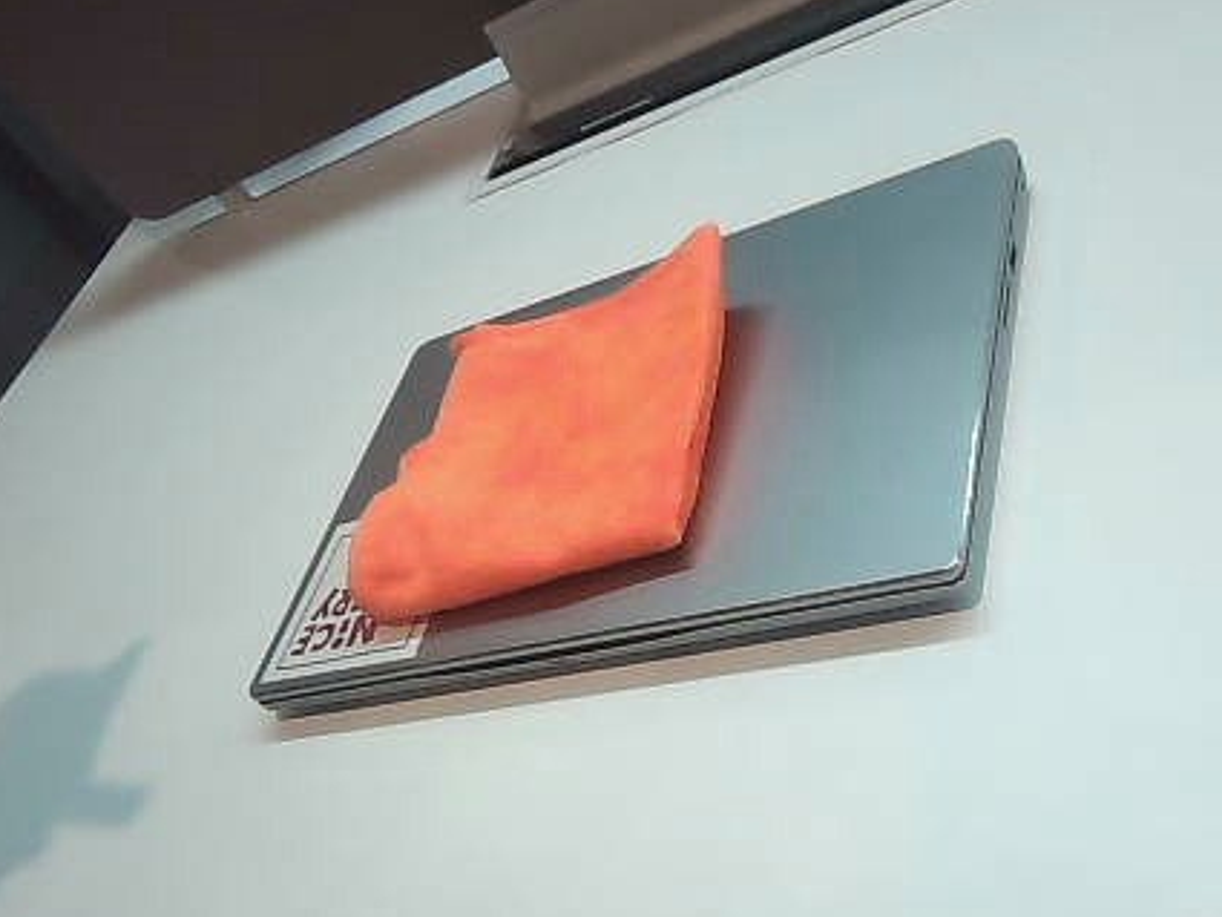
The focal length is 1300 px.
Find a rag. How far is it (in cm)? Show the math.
Position in the image: (570, 438)
Edges: (353, 535), (721, 371)
Size in pixels = √((721 - 353)² + (535 - 371)²) = 403 px
True size ≈ 16.4 cm
Depth = focal length · true size / size in pixels = 1300 · 16.4 / 403 = 52.9 cm
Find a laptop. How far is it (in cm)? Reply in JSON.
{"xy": [875, 398], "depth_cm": 46.8}
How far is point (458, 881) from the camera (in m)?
0.45
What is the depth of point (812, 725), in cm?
41.2
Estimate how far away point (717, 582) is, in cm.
44.9
